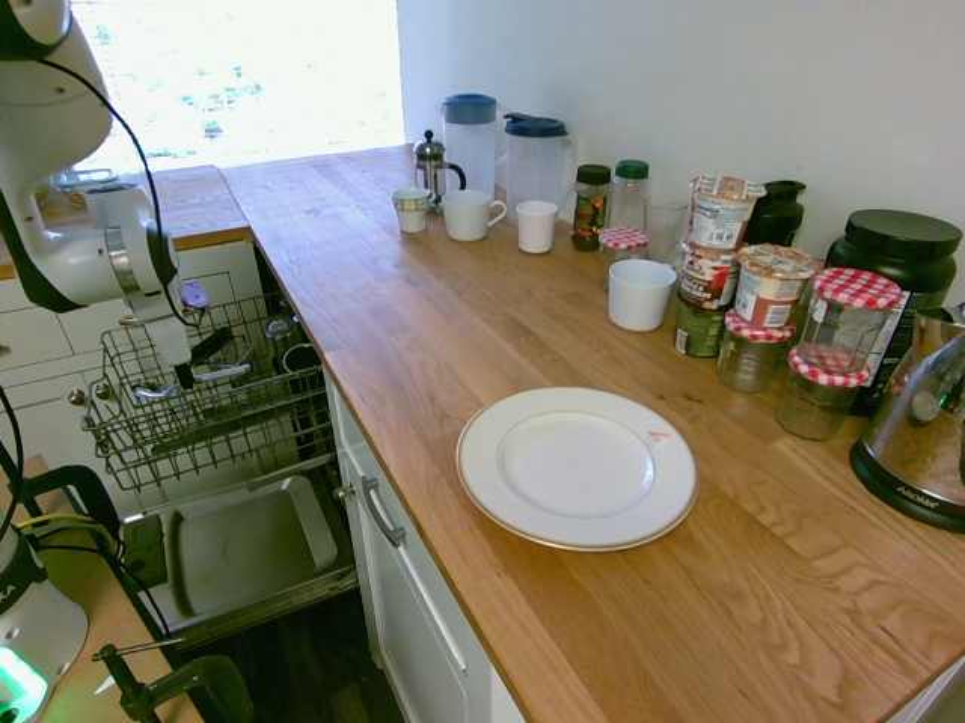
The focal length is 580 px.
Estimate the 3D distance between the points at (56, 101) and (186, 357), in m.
0.407
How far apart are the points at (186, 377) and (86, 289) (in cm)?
27.4
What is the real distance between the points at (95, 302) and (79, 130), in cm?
25.5
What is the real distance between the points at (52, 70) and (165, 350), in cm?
41.6
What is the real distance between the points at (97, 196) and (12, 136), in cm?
21.6
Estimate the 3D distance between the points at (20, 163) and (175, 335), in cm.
31.2
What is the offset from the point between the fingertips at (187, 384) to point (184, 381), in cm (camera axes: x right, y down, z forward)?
0.3, -0.6, -1.6
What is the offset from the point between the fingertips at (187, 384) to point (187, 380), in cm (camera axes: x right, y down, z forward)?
0.8, -0.8, -1.5
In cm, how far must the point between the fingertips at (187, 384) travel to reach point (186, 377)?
2.6
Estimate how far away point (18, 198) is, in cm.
65.8
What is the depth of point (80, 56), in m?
0.592
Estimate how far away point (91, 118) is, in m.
0.615
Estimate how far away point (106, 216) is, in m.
0.790
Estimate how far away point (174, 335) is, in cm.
87.5
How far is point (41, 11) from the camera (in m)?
0.458
